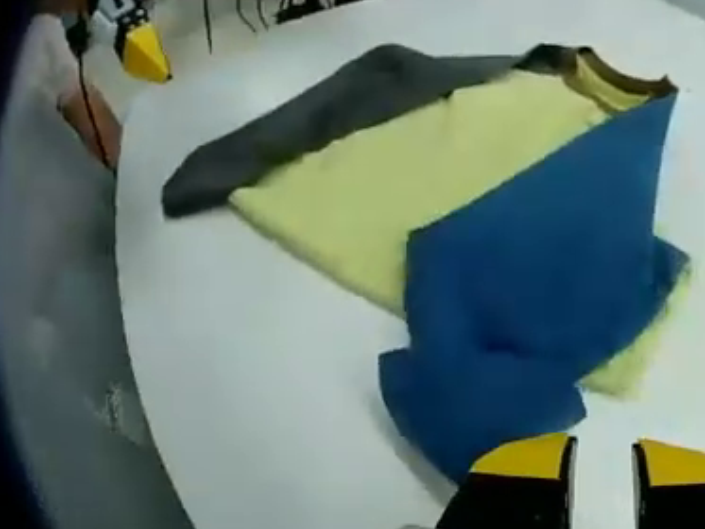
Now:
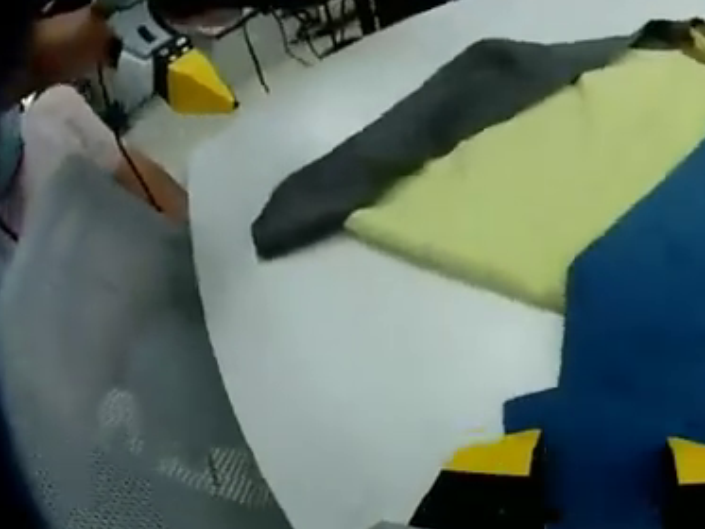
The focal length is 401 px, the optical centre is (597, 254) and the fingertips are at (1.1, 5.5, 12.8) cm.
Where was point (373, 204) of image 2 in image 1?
[254, 185]
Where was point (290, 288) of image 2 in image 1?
[183, 248]
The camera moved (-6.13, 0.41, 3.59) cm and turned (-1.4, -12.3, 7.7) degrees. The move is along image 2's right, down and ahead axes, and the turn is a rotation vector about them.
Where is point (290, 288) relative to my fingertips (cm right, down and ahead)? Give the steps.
Same point in image 1: (183, 248)
Lens distortion: too large to triangulate
Estimated depth ~ 17.7 cm
Right of the camera ~ -17.4 cm
Down from the camera ~ 1.9 cm
Offset = (right, down, depth) - fingertips = (-17.4, 1.9, 17.7) - (1.1, 5.5, 12.8) = (-18.5, -3.6, 4.9) cm
Would closing now pinch that exact spot? no
